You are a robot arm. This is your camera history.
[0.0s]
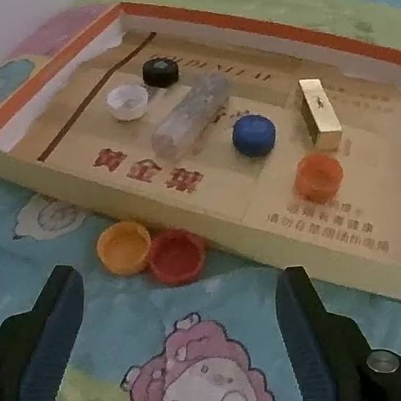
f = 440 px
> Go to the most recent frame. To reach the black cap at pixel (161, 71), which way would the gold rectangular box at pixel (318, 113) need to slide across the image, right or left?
left
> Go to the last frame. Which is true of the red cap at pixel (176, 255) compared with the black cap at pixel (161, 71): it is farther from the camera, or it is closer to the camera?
closer
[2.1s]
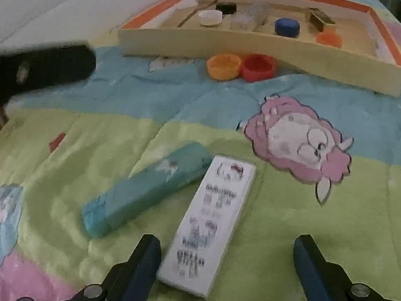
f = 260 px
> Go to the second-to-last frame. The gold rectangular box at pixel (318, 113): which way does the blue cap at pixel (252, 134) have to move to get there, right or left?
right
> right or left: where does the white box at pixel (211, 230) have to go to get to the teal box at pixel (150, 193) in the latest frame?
left
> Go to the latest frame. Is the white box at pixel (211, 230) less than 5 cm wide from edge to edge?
yep
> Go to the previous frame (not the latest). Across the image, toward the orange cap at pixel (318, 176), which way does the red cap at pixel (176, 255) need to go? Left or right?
right
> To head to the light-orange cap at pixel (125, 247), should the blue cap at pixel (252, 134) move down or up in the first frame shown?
down
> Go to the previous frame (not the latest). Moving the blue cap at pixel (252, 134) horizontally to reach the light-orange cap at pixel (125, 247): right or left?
left
